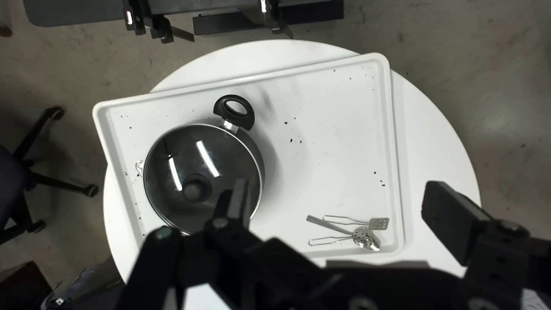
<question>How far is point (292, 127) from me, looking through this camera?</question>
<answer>about 68.7 centimetres</answer>
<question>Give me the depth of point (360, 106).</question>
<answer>about 65.7 centimetres</answer>
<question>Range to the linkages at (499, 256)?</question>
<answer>about 9.2 centimetres</answer>
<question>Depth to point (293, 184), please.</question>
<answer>about 71.7 centimetres</answer>
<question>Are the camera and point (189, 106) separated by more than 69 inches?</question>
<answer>nope</answer>
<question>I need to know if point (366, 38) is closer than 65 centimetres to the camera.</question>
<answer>nope</answer>
